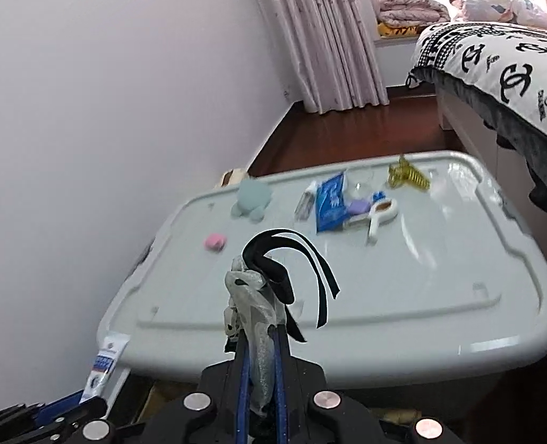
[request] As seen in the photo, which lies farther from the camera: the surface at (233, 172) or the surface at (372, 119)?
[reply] the surface at (372, 119)
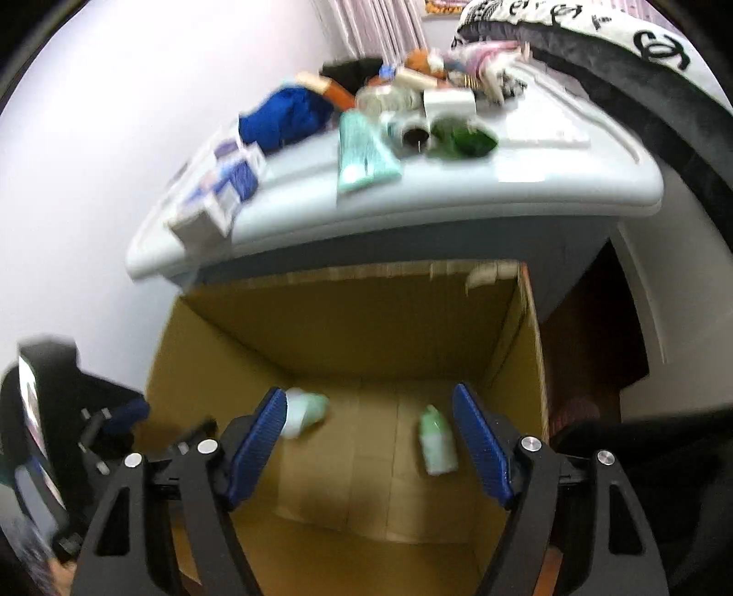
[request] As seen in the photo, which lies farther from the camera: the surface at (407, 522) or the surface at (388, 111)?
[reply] the surface at (407, 522)
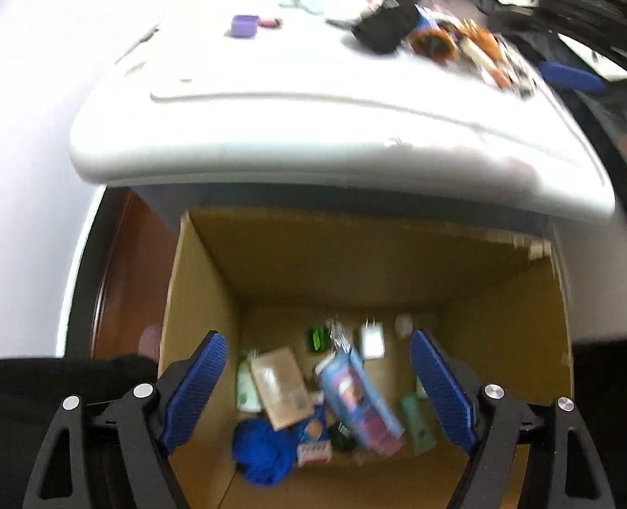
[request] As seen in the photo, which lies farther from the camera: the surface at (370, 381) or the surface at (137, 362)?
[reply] the surface at (370, 381)
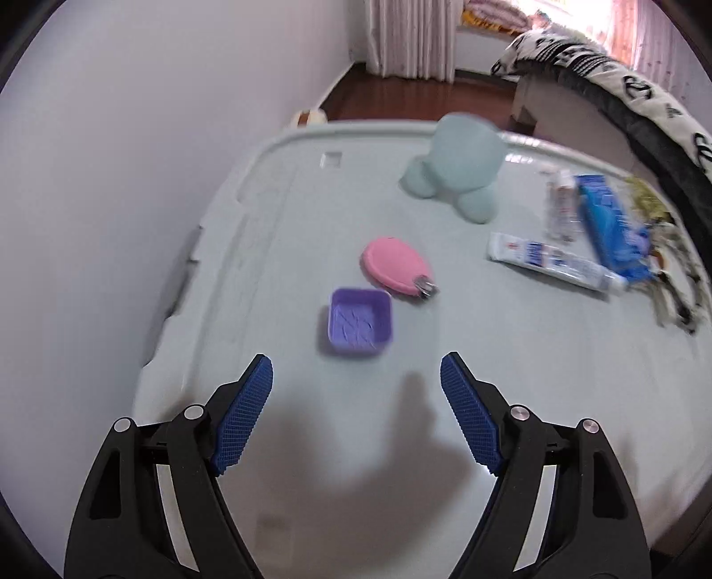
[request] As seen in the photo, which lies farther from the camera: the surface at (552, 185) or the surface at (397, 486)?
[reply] the surface at (552, 185)
